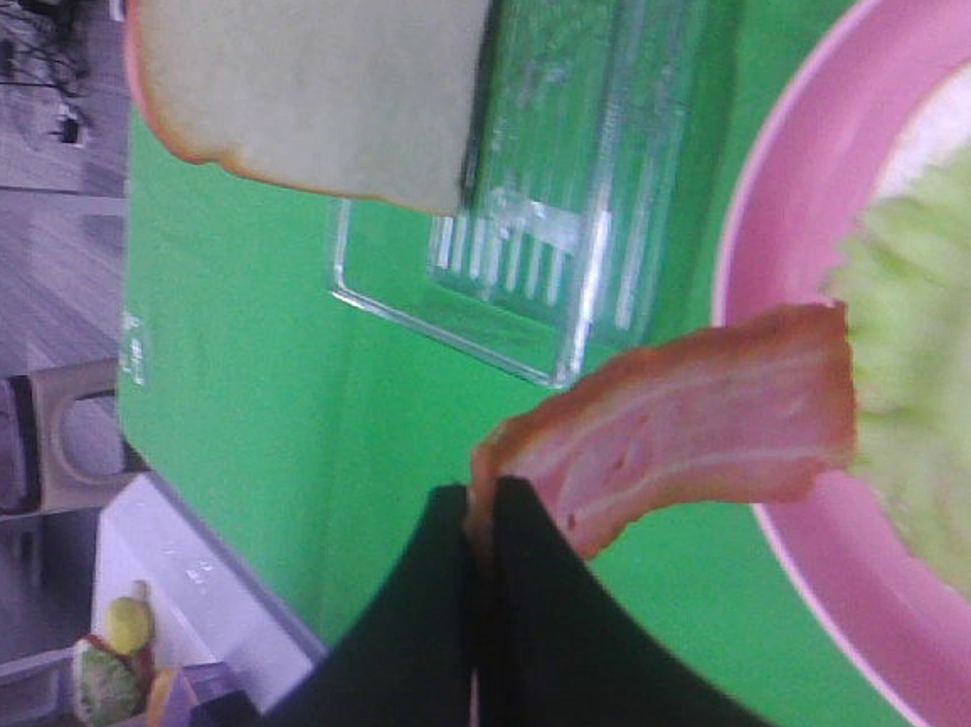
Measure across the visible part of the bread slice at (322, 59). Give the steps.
True span ≈ 13.1 cm
Opposite edges: (127, 30), (474, 83)
Span in pixels = √((474 - 127)² + (83 - 30)²) = 351 px
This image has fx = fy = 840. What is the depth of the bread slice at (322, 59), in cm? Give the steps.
Distance from the camera = focal length · true span / span in pixels = 840 · 13.1 / 351 = 31.4 cm
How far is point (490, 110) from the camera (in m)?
0.340
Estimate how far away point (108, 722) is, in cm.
110.1
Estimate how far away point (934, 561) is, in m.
0.209
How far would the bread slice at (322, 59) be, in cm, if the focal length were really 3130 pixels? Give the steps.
Distance from the camera = focal length · true span / span in pixels = 3130 · 13.1 / 351 = 116.8 cm
